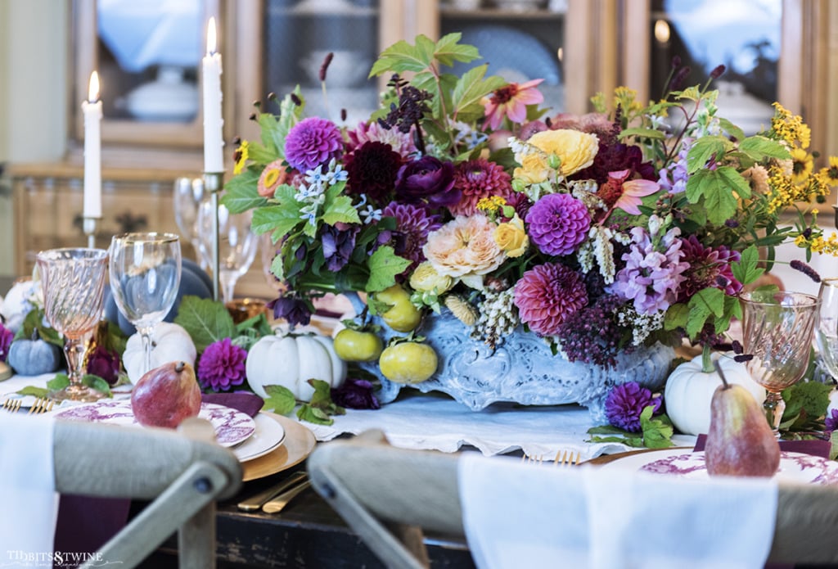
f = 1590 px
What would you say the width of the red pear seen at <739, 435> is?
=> I'd put it at 0.2 ft.
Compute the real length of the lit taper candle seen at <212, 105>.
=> Roughly 0.7 ft at its longest.
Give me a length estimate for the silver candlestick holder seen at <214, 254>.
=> Around 0.6 ft, longest side.
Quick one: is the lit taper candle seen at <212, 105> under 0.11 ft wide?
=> yes
